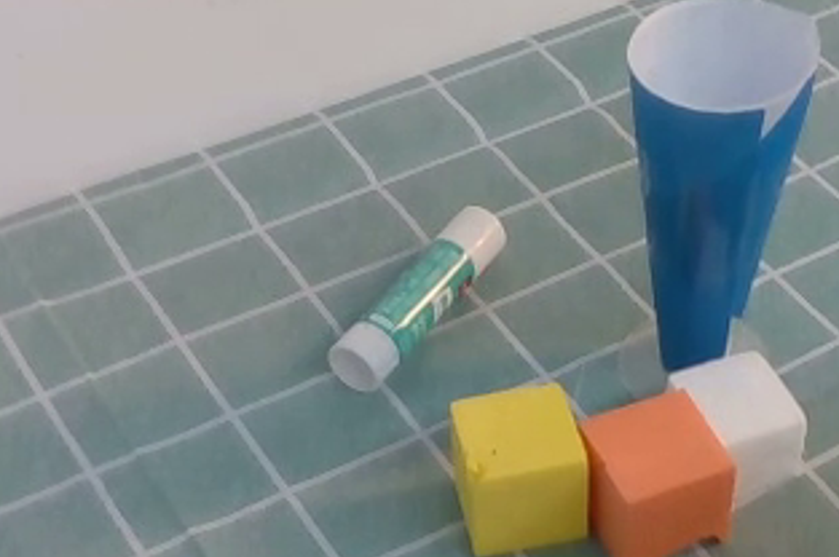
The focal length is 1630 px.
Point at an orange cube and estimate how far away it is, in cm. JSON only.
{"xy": [663, 478], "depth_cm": 46.5}
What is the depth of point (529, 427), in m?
0.477
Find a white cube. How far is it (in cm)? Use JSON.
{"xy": [754, 413], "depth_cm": 49.4}
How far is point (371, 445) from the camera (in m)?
0.521
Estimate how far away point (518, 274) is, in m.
0.580
